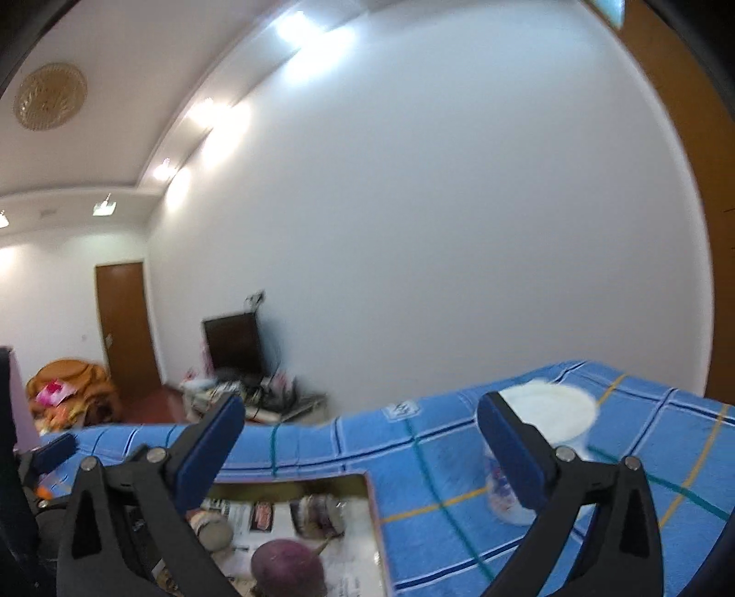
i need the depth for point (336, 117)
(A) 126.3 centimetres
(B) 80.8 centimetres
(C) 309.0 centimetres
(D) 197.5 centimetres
A
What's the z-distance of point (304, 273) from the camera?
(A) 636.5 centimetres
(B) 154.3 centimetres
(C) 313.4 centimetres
B
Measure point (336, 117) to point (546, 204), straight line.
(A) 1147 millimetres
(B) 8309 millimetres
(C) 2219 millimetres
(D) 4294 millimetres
A
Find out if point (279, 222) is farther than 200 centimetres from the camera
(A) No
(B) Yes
A
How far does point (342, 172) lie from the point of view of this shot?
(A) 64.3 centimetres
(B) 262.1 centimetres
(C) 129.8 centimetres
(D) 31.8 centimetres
C
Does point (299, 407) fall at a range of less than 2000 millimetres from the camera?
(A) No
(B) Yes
B
